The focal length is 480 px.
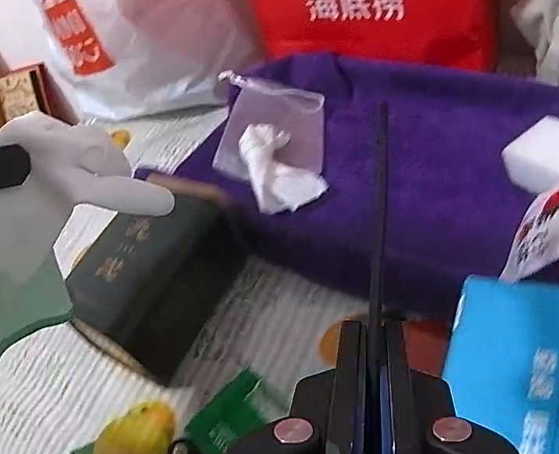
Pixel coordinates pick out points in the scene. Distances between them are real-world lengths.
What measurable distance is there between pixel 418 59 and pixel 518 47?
13.4 centimetres

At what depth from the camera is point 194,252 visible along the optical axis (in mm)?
289

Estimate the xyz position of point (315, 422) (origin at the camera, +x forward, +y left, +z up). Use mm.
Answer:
(84, -6, -36)

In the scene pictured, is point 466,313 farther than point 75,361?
No

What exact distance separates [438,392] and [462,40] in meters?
0.355

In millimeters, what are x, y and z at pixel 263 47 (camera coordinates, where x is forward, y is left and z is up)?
(509, 22, 198)

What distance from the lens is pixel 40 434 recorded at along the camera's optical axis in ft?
0.935

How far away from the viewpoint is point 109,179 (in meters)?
0.208

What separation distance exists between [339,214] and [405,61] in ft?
0.560

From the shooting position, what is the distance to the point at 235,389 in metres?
0.266

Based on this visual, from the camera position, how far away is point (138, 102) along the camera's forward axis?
0.492 meters

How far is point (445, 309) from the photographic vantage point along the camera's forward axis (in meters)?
0.256

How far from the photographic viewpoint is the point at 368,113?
1.361ft

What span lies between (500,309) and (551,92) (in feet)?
0.756

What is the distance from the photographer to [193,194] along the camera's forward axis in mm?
308

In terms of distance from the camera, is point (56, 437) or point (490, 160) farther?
point (490, 160)

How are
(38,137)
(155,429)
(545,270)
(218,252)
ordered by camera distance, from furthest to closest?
1. (218,252)
2. (155,429)
3. (545,270)
4. (38,137)
